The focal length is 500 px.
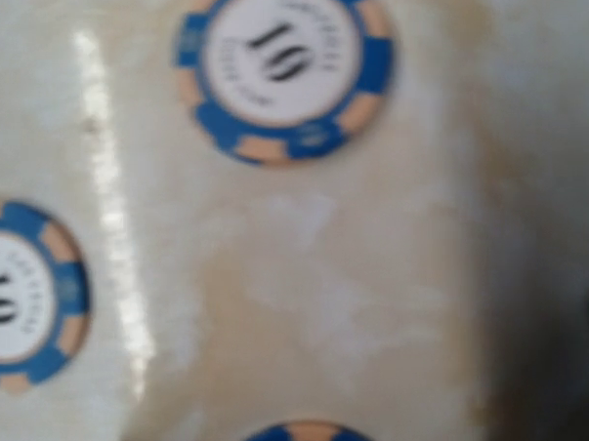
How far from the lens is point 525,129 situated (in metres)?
0.09

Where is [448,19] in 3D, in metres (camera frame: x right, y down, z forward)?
(0.031, -0.040, 0.093)

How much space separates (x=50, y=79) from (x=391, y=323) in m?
0.09

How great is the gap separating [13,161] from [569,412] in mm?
129

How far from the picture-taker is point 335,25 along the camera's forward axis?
0.09 metres

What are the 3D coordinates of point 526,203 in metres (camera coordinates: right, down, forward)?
(0.046, -0.003, 0.093)

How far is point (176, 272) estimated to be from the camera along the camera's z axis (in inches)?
3.76

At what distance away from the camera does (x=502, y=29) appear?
3.64 inches

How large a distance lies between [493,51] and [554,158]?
0.03m

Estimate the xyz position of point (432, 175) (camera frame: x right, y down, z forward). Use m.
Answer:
(0.026, -0.009, 0.093)

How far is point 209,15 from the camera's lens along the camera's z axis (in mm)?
91

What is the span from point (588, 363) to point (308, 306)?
60 millimetres

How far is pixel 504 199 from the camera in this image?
9.3 centimetres

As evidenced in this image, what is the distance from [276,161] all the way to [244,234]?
15 millimetres

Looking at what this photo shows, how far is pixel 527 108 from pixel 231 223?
0.06 m

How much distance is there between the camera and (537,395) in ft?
0.30

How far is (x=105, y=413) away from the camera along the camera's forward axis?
0.10 m

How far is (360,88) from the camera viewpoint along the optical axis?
3.48 inches
